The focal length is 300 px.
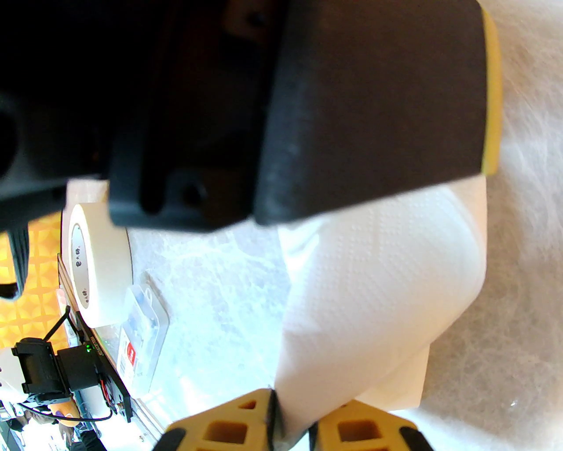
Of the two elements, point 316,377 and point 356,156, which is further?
point 316,377

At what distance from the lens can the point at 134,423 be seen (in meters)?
0.29

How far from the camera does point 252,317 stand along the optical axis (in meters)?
0.14

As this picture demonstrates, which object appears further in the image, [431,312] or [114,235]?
[114,235]

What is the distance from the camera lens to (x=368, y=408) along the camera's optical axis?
0.233 feet

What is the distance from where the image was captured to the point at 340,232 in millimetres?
77

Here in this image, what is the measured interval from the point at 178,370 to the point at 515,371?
202 mm

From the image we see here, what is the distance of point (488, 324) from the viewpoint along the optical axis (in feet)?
0.25

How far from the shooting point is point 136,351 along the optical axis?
19.4 centimetres

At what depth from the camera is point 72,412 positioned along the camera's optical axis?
53.1 cm

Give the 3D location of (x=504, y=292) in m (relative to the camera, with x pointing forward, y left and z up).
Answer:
(0.074, -0.070, -0.016)

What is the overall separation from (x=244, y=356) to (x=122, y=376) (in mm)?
174

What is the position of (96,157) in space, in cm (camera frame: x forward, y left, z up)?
(3.1, 2.5, 1.1)

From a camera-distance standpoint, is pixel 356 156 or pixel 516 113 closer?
pixel 356 156

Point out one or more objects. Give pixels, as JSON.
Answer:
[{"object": "embossed napkin", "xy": [374, 286]}]

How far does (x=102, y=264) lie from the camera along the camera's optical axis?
195 mm

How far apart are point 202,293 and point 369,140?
0.478 ft

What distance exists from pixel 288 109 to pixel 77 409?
0.95m
